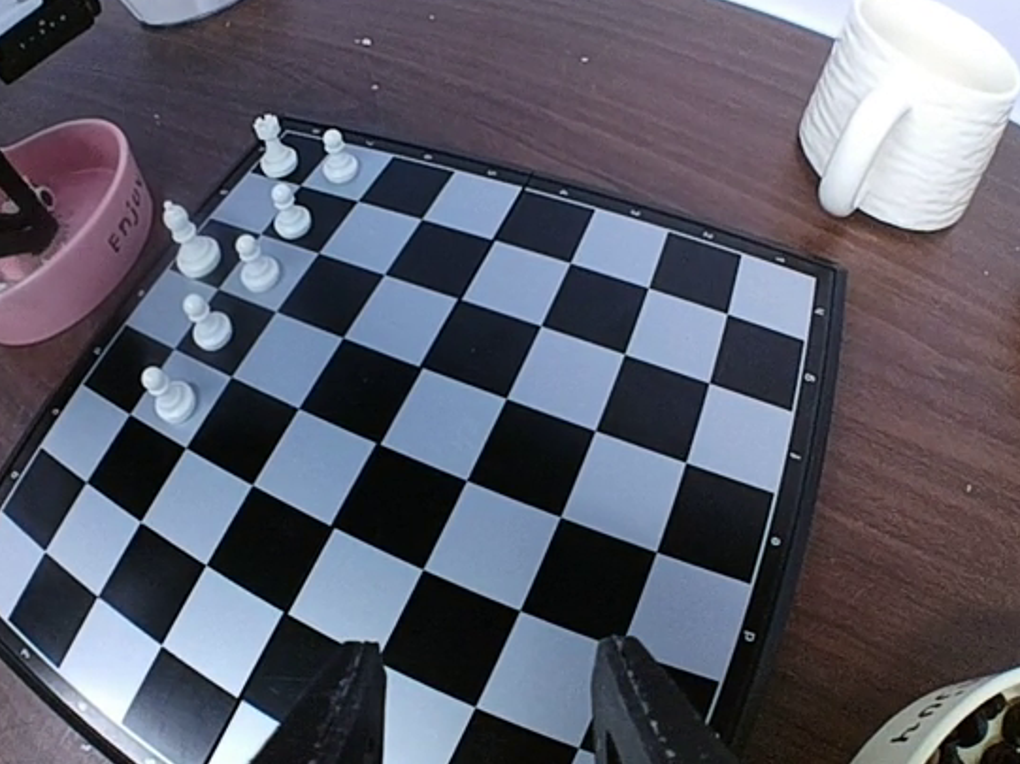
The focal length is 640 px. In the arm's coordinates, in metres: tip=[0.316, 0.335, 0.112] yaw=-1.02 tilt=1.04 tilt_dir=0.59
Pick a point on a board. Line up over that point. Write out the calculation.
Board: pixel (513, 423)
Going straight down, the gripper lands at: (512, 695)
Offset right in the picture ≈ 0.003 m
Offset up in the picture ≈ 0.087 m
Picture right, in the arm's axes = (cos(yaw), sin(yaw)) = (cos(-1.02), sin(-1.02)) = (0.523, -0.852)
Picture up, in the arm's axes = (-sin(yaw), cos(yaw)) = (0.852, 0.523)
Move = offset right × picture right + offset up × picture up = 0.003 × (0.523, -0.852) + 0.087 × (0.852, 0.523) = (0.076, 0.043) m
New position = tip + move = (0.316, 0.335) + (0.076, 0.043) = (0.392, 0.378) m
Distance to move = √(0.076² + 0.043²) = 0.087 m
Lined up before the move (within 0.02 m)? 0.087 ≥ 0.02, so no
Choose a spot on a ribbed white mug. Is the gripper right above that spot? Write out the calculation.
Ribbed white mug: pixel (907, 116)
Going straight down, the gripper lands at: (512, 695)
Offset right in the picture ≈ 0.180 m
Offset up in the picture ≈ 0.192 m
Picture right, in the arm's axes = (cos(yaw), sin(yaw)) = (cos(-1.02), sin(-1.02)) = (0.523, -0.852)
Picture up, in the arm's axes = (-sin(yaw), cos(yaw)) = (0.852, 0.523)
Move = offset right × picture right + offset up × picture up = 0.180 × (0.523, -0.852) + 0.192 × (0.852, 0.523) = (0.258, -0.053) m
New position = tip + move = (0.316, 0.335) + (0.258, -0.053) = (0.574, 0.282) m
Distance to move = √(0.258² + (-0.053)²) = 0.263 m
Lined up (within 0.02 m)? 0.263 ≥ 0.02, so no
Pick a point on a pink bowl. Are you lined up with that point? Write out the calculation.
Pink bowl: pixel (82, 159)
Going straight down, the gripper lands at: (512, 695)
Offset right in the picture ≈ -0.237 m
Offset up in the picture ≈ 0.254 m
Picture right, in the arm's axes = (cos(yaw), sin(yaw)) = (cos(-1.02), sin(-1.02)) = (0.523, -0.852)
Picture up, in the arm's axes = (-sin(yaw), cos(yaw)) = (0.852, 0.523)
Move = offset right × picture right + offset up × picture up = -0.237 × (0.523, -0.852) + 0.254 × (0.852, 0.523) = (0.092, 0.335) m
New position = tip + move = (0.316, 0.335) + (0.092, 0.335) = (0.408, 0.670) m
Distance to move = √(0.092² + 0.335²) = 0.347 m
Lined up (within 0.02 m)? 0.347 ≥ 0.02, so no
